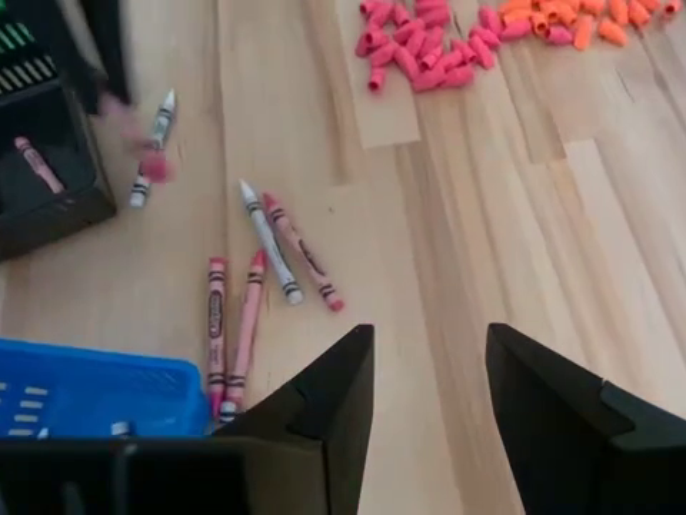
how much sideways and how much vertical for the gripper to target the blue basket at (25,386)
199 mm left / 88 mm down
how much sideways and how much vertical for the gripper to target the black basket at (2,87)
284 mm left / 56 mm up
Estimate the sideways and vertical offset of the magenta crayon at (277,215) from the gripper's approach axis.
82 mm left / 21 mm down
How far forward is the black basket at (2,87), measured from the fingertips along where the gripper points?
about 250 mm
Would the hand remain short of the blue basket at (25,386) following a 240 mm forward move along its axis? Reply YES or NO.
NO
